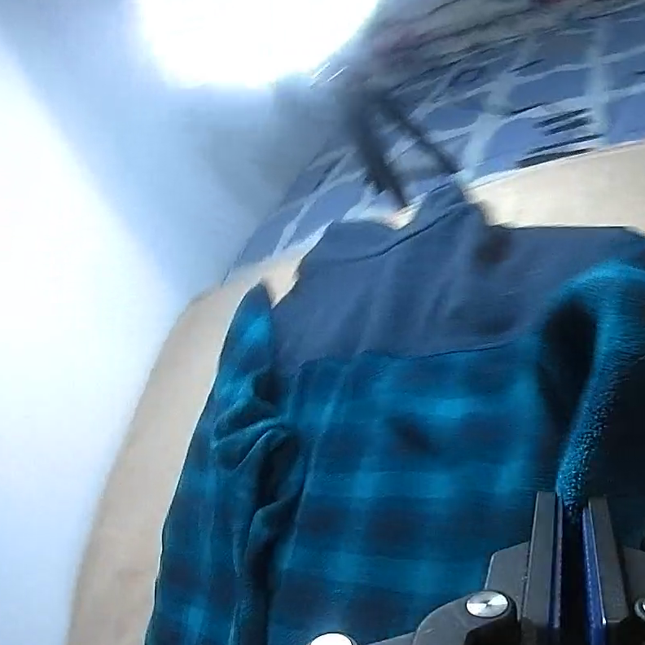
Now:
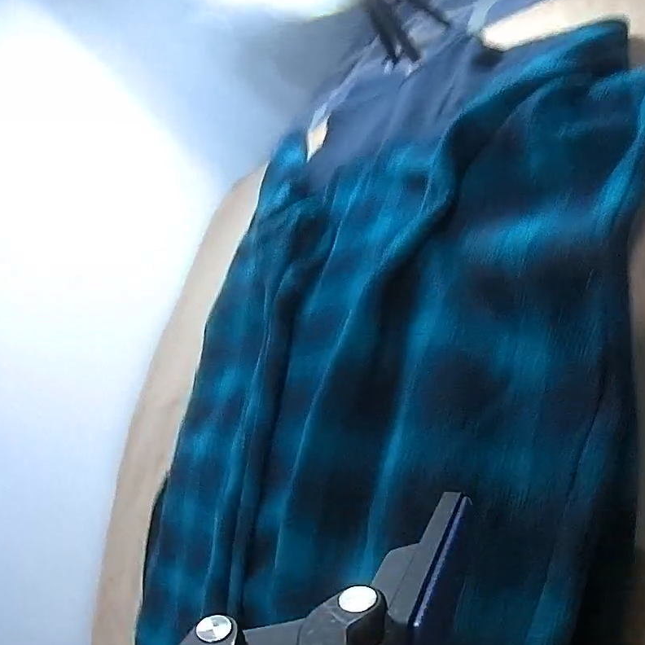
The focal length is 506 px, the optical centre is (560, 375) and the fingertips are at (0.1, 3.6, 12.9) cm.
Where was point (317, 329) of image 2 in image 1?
[297, 593]
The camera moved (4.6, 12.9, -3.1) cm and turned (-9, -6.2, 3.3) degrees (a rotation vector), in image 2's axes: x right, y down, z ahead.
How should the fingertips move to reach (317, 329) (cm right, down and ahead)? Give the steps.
In image 1: (297, 593)
Lens distortion: too large to triangulate
Estimated depth ≈ 30.8 cm
Right of the camera ≈ -16.2 cm
Down from the camera ≈ -3.1 cm
From the fingertips = (right, down, depth) - fingertips = (-16.2, -3.1, 30.8) - (0.1, 3.6, 12.9) = (-16.3, -6.7, 17.9) cm
Between the fingers? no
